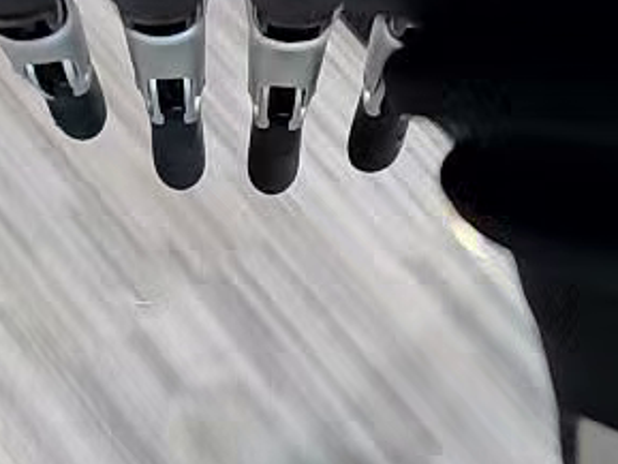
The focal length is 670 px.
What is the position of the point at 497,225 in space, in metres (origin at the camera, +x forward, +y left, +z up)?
(0.084, -0.023, 0.001)

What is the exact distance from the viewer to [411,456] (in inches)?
30.38

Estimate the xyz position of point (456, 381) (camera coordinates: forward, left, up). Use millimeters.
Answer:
(846, -184, -190)

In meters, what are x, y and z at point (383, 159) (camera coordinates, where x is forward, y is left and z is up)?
(0.171, -0.018, 0.018)

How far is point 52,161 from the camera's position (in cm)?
74.3

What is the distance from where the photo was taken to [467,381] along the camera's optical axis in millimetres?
853

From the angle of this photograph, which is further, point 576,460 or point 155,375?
point 155,375

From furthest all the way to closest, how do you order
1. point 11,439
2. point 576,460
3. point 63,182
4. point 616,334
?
point 63,182
point 11,439
point 576,460
point 616,334

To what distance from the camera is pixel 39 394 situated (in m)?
0.62

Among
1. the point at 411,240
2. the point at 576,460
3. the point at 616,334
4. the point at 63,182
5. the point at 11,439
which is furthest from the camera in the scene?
the point at 411,240

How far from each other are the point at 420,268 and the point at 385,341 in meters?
0.12

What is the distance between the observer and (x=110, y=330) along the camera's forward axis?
2.237 ft

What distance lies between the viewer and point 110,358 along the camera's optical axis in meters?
0.67

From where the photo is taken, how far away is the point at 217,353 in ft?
2.38

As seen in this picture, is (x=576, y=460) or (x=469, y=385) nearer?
(x=576, y=460)

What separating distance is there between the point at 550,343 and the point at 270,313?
679mm

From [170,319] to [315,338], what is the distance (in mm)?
179

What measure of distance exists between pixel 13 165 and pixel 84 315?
7.39 inches

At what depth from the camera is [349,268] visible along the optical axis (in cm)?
85.6

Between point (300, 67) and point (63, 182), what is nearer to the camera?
point (300, 67)

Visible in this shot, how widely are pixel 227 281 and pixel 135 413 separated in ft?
0.64

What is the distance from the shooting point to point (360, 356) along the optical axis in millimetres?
806
